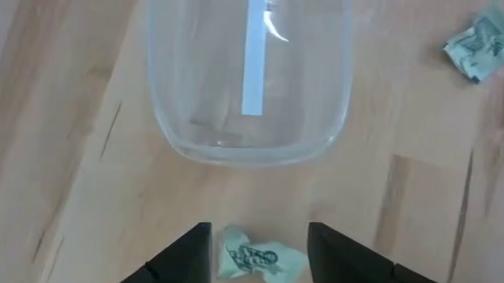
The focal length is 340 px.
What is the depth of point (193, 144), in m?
0.20
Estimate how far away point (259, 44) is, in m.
0.20
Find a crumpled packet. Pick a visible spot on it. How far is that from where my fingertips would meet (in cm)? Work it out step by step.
Where the fingertips would meet: pixel (267, 240), depth ≈ 10.9 cm
Crumpled packet: pixel (260, 260), depth ≈ 17.7 cm
Forward = object depth - fingertip depth = 17.7 - 10.9 = 6.8 cm
Right of the fingertips ≈ 0.3 cm
Down from the fingertips ≈ 2.3 cm
Total distance = √(forward² + right² + down²) = √(6.8² + 0.3² + 2.3²) = 7.2 cm
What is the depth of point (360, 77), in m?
0.20
